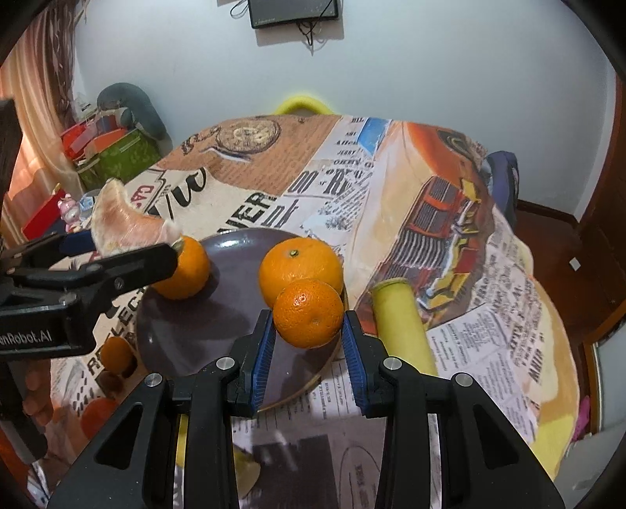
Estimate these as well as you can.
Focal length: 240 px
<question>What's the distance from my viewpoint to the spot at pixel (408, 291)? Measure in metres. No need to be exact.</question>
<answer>0.18 m</answer>
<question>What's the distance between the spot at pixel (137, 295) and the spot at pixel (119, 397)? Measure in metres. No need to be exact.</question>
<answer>0.12 m</answer>
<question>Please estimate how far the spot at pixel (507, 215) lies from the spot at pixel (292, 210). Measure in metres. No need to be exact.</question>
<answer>1.20 m</answer>
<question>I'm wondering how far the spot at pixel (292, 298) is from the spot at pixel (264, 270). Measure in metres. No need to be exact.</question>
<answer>0.08 m</answer>
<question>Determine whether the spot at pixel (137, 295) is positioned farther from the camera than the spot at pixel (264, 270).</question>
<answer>Yes</answer>
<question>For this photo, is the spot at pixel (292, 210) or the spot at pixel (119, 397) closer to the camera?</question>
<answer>The spot at pixel (119, 397)</answer>
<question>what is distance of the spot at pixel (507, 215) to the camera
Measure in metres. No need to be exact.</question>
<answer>0.89 m</answer>
